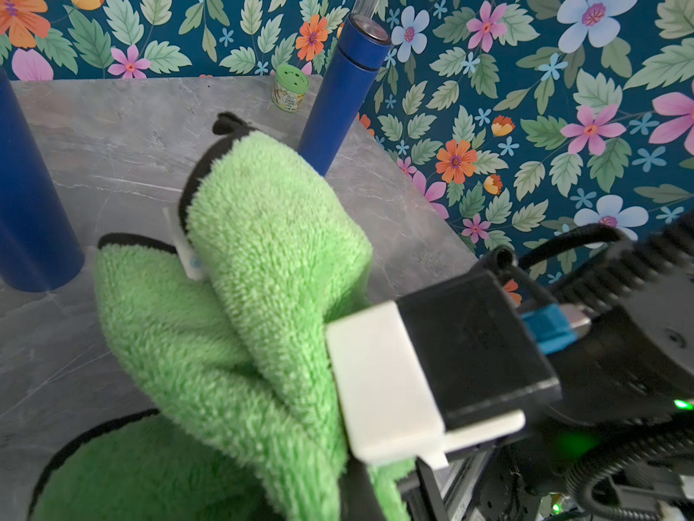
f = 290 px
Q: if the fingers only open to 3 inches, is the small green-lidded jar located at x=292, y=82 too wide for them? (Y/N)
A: N
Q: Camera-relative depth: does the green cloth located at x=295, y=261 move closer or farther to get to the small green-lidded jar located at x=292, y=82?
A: farther
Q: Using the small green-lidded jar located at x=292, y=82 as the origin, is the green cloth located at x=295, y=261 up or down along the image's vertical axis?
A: down
